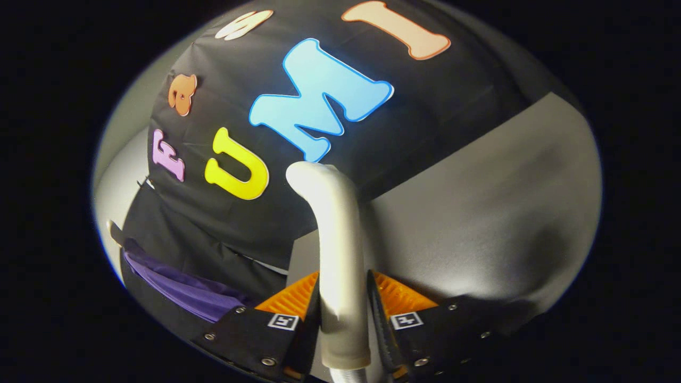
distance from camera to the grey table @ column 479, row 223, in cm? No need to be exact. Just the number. 12
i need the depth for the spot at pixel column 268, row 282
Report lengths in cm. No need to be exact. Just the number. 94
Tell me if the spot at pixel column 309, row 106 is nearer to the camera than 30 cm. Nope
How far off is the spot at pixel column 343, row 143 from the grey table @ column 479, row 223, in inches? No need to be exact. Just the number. 17
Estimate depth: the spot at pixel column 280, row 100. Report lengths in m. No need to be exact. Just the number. 0.40
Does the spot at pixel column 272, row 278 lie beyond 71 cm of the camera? Yep
